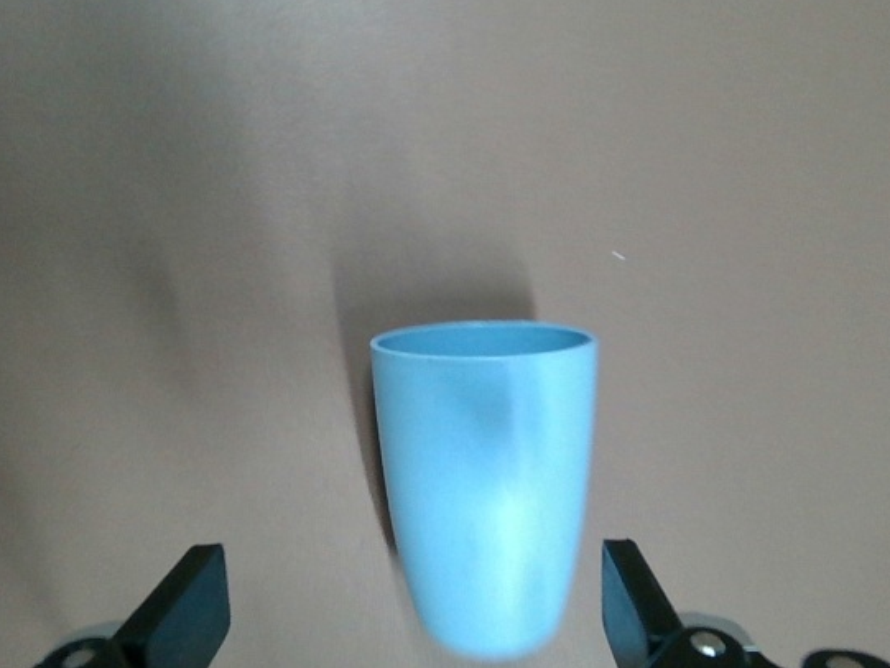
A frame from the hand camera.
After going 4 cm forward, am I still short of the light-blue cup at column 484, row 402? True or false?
true

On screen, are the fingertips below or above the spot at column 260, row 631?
above

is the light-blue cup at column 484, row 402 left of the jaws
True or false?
false

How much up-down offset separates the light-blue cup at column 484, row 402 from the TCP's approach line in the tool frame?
up: 2.5 cm

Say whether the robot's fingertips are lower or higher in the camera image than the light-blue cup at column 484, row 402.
lower

